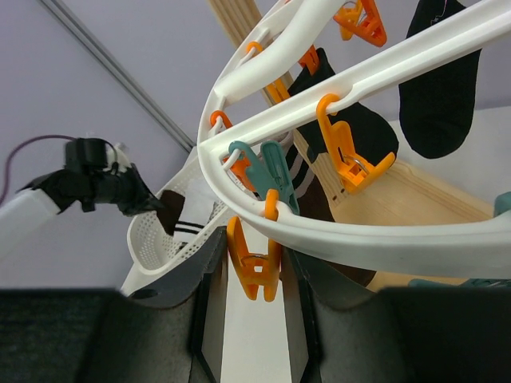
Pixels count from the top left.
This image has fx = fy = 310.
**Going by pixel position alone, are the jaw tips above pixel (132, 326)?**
yes

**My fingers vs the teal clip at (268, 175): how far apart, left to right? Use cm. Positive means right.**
+0.7

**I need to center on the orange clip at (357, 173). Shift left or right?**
right

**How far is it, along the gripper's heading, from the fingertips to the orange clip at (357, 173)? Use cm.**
3.8

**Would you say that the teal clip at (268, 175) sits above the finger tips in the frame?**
yes

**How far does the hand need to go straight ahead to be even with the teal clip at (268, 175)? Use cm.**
3.0

